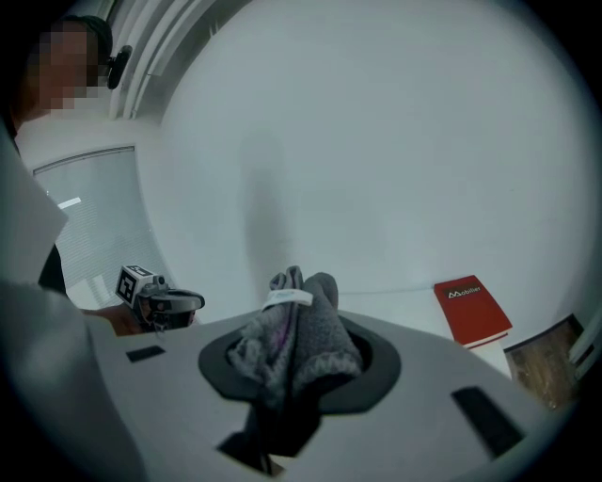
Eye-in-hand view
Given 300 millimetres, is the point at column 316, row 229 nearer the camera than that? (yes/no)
no
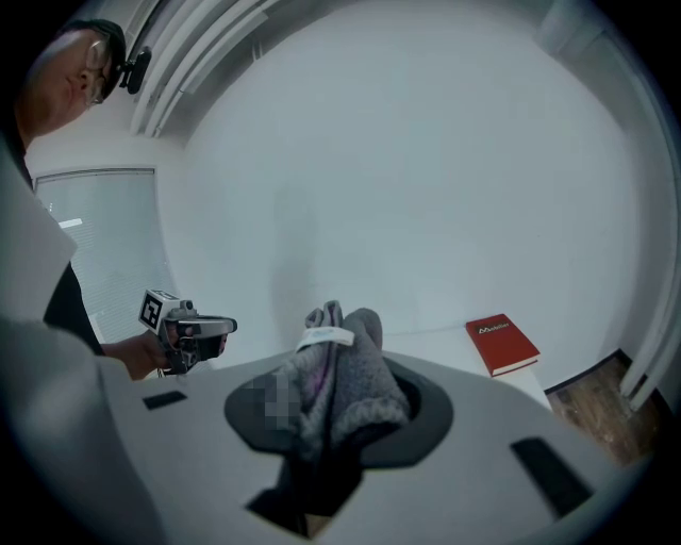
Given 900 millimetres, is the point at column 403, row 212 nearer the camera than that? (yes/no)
yes
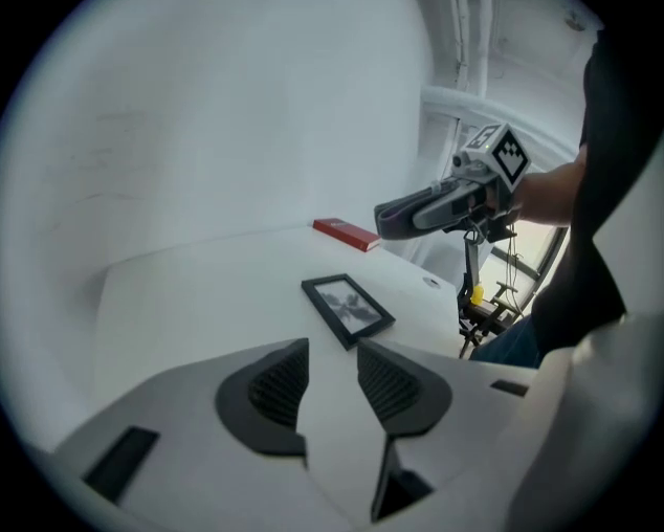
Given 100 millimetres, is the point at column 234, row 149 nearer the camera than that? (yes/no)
no
